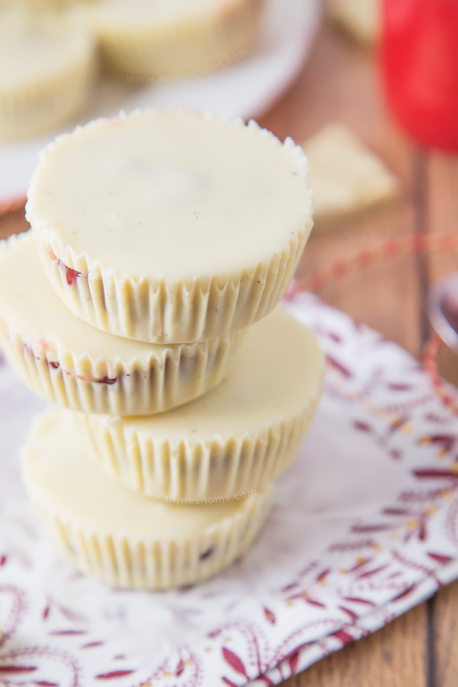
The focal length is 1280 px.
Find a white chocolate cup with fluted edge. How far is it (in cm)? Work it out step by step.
Position in the image: (171, 221)
Edge pixels: (29, 219), (311, 224)
Size in pixels = √((311 − 29)² + (224 − 219)²) = 282 px
True size ≈ 6.2 cm
Distance from the camera = focal length × true size / size in pixels = 1280 × 6.2 / 282 = 28.1 cm
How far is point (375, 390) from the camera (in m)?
0.39
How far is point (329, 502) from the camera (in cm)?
35.8
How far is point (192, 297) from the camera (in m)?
0.27
